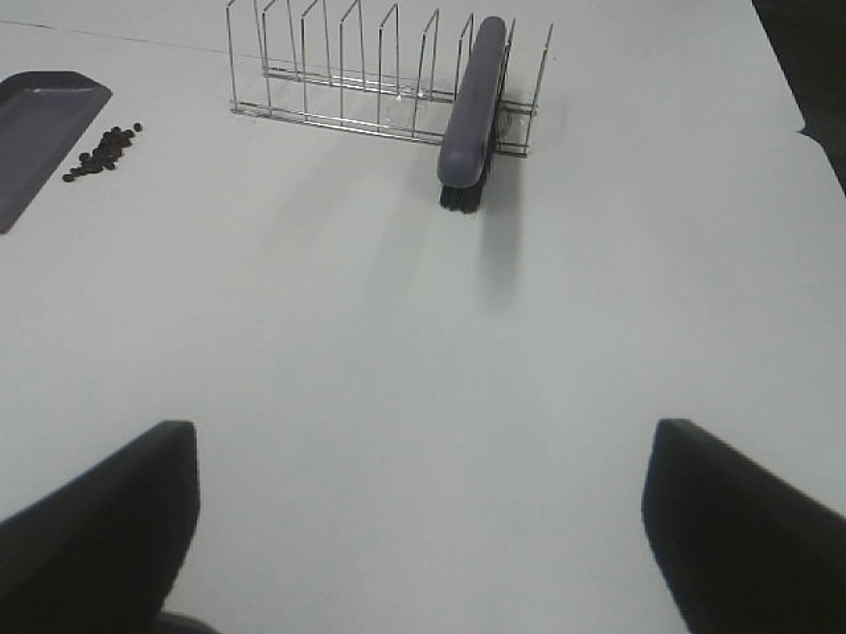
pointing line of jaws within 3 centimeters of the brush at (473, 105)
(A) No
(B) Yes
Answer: (A)
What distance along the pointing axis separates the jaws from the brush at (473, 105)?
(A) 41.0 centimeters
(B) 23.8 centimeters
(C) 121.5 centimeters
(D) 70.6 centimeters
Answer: (A)
